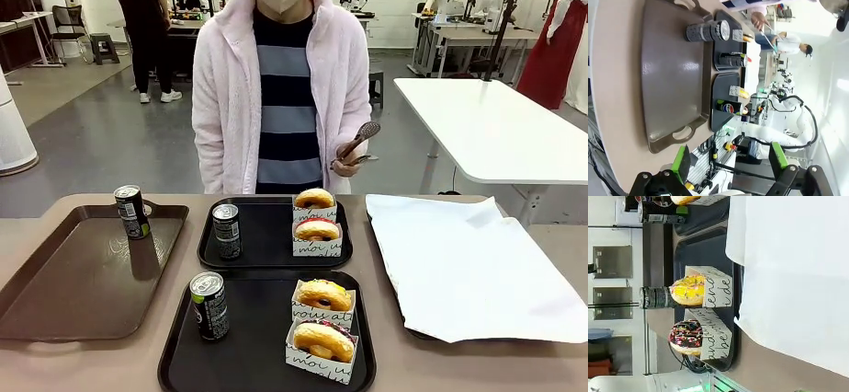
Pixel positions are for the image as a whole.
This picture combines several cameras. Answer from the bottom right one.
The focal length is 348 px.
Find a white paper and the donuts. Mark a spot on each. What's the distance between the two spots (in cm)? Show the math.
White paper: pixel (821, 207), depth ~ 34.1 cm
Donuts: pixel (692, 291), depth ~ 55.5 cm
Offset in the image plane ~ 16.0 cm
Depth offset = 55.5 - 34.1 = 21.4 cm
Distance = sqrt(offset in the image plane**2 + depth offset**2) = sqrt(16.0**2 + 21.4**2) = 26.7 cm
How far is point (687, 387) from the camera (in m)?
1.08
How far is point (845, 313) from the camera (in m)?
0.32
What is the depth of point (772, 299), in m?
0.43
